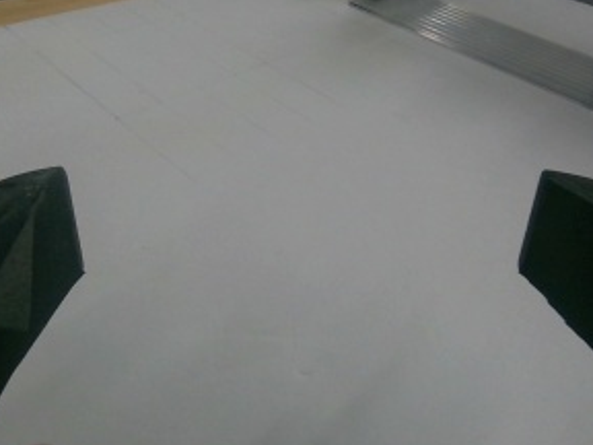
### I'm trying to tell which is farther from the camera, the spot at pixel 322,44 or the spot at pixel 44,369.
spot at pixel 322,44

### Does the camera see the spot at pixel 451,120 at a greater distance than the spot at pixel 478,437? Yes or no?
Yes

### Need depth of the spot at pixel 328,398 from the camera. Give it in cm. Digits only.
15.9

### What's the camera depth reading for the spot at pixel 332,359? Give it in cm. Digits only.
16.9

